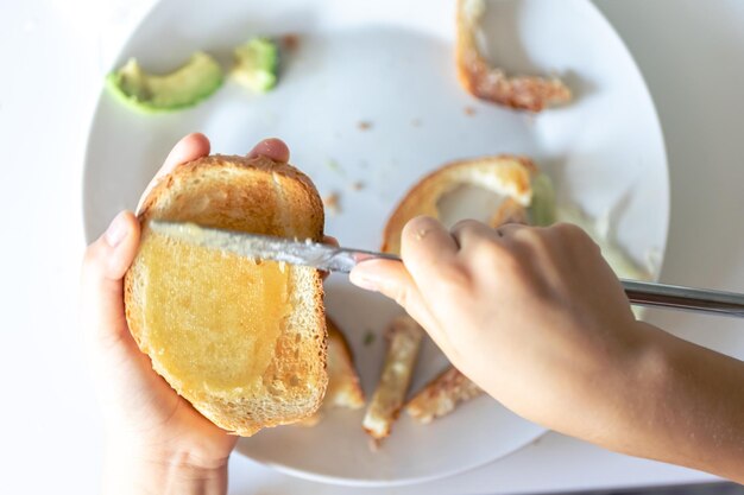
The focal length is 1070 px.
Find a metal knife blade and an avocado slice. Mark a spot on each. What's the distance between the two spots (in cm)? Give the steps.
Metal knife blade: at (266, 246), depth ~ 41.4 cm
Avocado slice: at (166, 84), depth ~ 53.0 cm
Difference in the image plane ~ 10.1 cm
Depth difference = 53.0 - 41.4 = 11.6 cm
Straight-line distance = sqrt(difference in the image plane**2 + depth difference**2) = sqrt(10.1**2 + 11.6**2) = 15.4 cm
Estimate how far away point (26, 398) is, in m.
0.536
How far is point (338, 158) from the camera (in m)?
0.549
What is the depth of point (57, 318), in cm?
53.7
